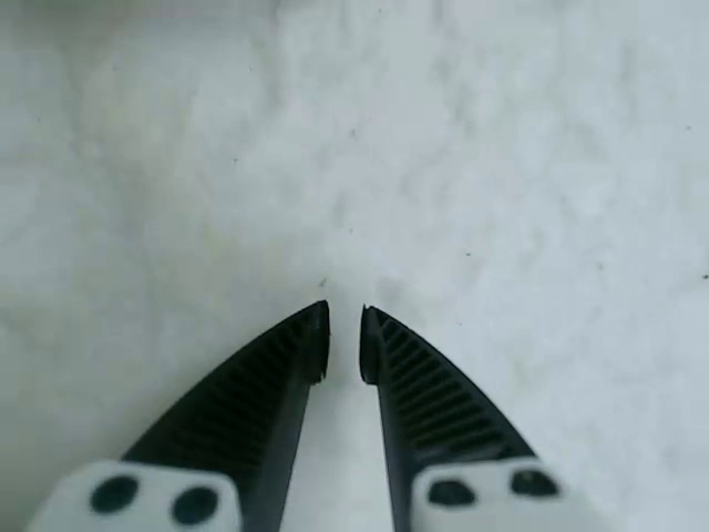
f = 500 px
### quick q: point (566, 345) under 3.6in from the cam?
no

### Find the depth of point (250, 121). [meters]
approx. 0.147m

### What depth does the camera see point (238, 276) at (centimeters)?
approx. 14.4cm

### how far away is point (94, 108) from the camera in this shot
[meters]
approx. 0.142m

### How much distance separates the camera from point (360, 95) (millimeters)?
approx. 152mm

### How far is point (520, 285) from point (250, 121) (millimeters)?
approx. 94mm

